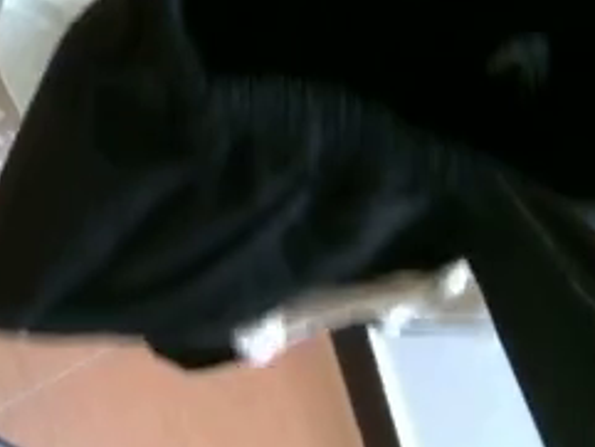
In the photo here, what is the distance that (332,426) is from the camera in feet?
5.377

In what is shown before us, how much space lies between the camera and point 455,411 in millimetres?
1593

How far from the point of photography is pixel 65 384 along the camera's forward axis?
1.195m

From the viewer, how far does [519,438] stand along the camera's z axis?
1.535m

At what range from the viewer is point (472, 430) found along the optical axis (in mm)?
1590

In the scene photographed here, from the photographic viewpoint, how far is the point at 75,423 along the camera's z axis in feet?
3.938

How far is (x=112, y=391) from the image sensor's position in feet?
4.127

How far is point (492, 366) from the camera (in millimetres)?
1510
